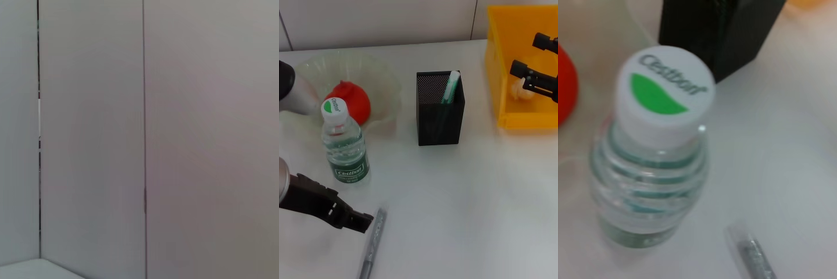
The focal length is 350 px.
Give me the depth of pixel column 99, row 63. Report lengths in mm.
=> 753
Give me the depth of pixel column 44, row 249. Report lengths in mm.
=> 934
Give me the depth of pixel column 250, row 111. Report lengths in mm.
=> 493
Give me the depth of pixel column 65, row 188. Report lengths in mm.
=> 856
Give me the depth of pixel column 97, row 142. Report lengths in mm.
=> 761
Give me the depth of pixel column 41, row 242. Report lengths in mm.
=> 944
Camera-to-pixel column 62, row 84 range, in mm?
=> 862
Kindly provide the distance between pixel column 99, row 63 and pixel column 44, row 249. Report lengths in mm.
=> 513
